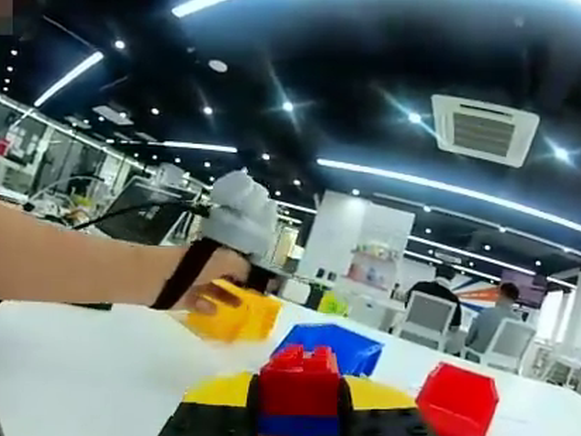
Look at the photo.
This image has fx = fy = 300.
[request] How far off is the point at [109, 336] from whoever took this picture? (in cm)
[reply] Depth: 30.0 cm.
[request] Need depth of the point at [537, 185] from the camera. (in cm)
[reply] Depth: 275.2 cm.
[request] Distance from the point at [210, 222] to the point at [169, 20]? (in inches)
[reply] 126.9 in or so.
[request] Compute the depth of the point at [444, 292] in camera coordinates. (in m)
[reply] Roughly 2.457 m.
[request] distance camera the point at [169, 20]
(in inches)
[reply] Around 95.7 in.
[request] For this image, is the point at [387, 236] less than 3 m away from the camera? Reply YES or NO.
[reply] NO
